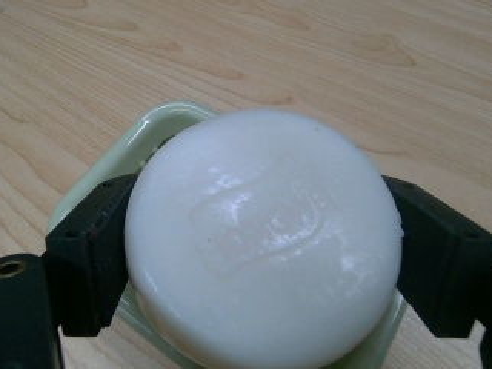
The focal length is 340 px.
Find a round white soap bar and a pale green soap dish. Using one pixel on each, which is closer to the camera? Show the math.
Round white soap bar: pixel (265, 234), depth: about 7.1 cm
Pale green soap dish: pixel (172, 116), depth: about 14.6 cm
Depths: 7.1 < 14.6
Answer: round white soap bar
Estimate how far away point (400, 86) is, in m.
0.19
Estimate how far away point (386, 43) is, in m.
0.20
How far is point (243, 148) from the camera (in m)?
0.08
